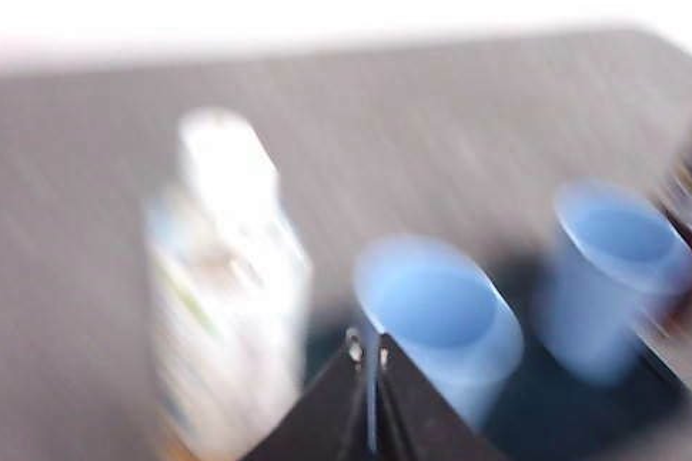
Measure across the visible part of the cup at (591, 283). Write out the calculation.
Actual span: about 13.2 cm
Edge pixels: (545, 345), (649, 205)
Span in the image = sqrt((649 - 545)^2 + (345 - 205)^2) = 174 px
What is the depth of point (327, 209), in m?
0.599
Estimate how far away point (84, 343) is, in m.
0.441
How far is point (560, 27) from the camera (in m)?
1.031
